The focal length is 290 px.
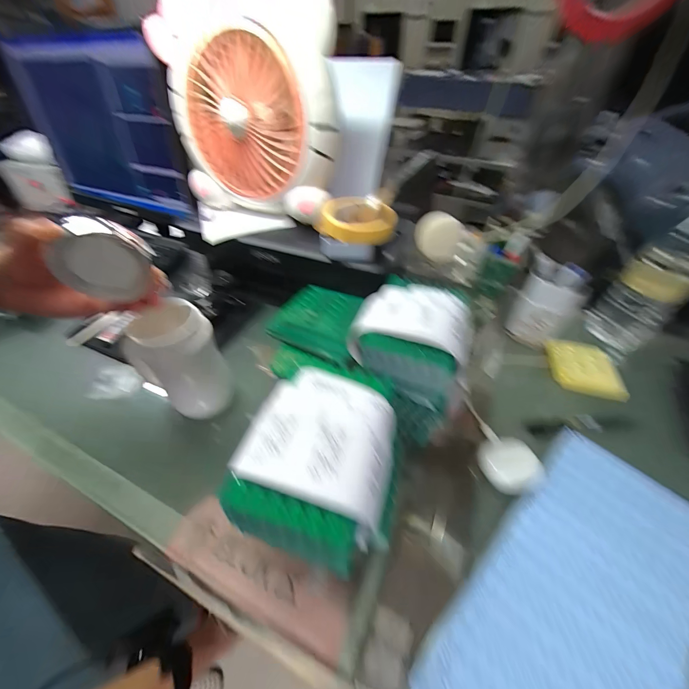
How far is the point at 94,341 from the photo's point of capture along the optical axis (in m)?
0.465

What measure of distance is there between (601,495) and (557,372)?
171 millimetres

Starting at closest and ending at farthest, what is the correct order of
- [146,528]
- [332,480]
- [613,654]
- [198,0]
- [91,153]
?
[332,480], [613,654], [146,528], [198,0], [91,153]

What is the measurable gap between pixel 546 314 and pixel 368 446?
1.224ft

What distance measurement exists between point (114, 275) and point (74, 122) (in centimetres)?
59.3

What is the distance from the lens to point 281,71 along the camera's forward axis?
35.3cm

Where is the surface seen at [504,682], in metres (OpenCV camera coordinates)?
(0.114, 0.242, 0.211)

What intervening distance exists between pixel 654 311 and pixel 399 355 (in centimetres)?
41.1

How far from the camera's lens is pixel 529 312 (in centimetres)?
44.1

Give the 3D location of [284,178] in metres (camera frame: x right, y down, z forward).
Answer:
(-0.085, -0.238, 0.422)

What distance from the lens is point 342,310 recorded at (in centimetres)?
42.0

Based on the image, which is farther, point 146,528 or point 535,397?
point 535,397

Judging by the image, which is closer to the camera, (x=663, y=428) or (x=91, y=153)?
(x=663, y=428)

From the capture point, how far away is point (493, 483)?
31.0 centimetres

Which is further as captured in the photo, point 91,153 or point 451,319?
point 91,153

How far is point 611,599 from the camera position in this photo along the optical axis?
9.57 inches

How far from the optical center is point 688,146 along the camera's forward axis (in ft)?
3.674

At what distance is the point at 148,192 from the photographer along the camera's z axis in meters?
0.597

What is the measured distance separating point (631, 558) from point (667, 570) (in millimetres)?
27

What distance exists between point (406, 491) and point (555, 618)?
0.143 meters

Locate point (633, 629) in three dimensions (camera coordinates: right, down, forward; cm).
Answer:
(22.6, 22.3, 23.1)

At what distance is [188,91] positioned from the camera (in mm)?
404

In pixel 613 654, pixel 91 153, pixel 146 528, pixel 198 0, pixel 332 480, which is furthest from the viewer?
pixel 91 153
